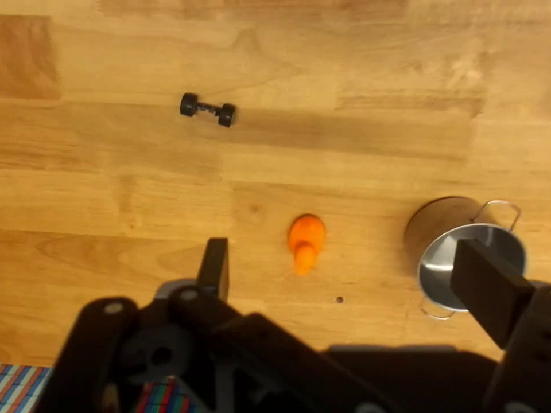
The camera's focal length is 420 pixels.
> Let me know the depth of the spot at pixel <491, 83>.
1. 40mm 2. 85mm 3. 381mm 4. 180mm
3. 381mm
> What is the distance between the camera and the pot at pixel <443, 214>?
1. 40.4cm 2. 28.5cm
1. 40.4cm
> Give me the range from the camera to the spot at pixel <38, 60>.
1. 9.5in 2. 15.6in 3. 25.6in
2. 15.6in
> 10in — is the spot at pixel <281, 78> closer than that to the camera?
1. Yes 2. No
2. No
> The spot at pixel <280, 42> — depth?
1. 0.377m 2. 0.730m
1. 0.377m
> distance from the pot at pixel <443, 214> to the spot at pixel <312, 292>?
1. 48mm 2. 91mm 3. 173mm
3. 173mm
